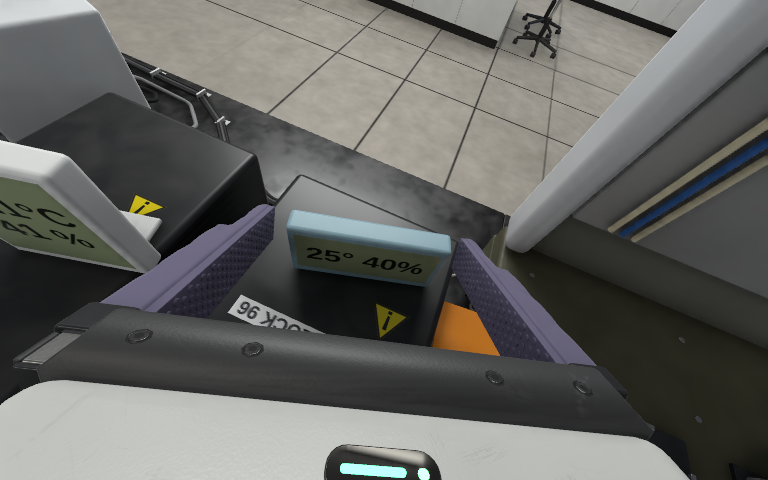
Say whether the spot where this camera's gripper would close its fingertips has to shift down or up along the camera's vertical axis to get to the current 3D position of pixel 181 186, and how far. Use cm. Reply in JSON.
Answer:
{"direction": "up", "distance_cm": 4.3}

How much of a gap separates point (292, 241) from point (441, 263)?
3.86 inches

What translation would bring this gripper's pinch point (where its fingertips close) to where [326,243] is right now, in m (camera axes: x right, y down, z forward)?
(-0.025, 0.003, -0.022)

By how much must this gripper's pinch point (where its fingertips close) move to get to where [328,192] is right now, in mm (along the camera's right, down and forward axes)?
(-39, -42, 58)

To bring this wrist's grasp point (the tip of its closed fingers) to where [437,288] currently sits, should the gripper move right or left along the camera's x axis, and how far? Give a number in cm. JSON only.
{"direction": "right", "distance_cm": 5.4}

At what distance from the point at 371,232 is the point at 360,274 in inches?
1.88

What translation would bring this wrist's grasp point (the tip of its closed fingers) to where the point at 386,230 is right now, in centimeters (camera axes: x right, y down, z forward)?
(1.3, -0.5, -2.0)

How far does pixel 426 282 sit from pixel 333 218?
0.09 m

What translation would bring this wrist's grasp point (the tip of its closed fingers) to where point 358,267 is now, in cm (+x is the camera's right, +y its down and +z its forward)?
(-0.7, 2.1, 0.2)

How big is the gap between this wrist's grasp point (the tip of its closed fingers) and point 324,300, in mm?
55

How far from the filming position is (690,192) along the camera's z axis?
0.790 feet

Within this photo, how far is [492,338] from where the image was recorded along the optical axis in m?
0.14

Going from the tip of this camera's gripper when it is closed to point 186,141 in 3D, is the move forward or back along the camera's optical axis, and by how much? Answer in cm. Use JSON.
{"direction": "forward", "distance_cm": 6.0}

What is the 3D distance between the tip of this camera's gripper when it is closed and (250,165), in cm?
14.5

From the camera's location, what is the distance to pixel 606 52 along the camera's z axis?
346.1cm

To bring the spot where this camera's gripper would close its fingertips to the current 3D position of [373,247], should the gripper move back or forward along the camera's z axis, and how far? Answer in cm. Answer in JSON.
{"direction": "back", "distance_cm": 2.2}

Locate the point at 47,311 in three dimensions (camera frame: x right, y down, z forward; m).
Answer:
(-0.204, 0.043, 0.179)

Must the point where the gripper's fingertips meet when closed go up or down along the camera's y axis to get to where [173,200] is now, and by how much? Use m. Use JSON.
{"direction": "up", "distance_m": 0.030}

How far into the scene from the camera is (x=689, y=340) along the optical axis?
0.37 metres

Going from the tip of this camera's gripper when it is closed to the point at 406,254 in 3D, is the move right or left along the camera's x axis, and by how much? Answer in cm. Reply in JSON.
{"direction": "right", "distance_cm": 2.6}
